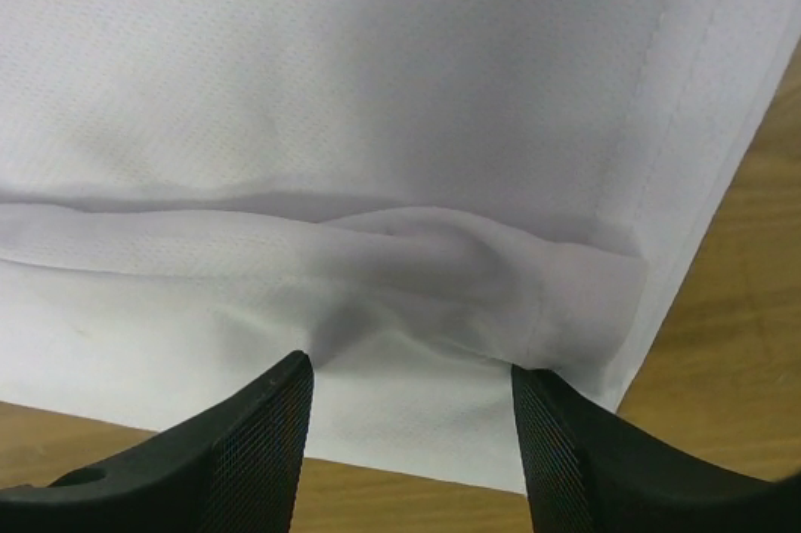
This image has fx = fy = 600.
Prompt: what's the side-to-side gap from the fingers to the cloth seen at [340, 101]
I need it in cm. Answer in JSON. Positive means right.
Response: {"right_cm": -1.1}

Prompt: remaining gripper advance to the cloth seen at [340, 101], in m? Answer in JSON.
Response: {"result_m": 0.014}

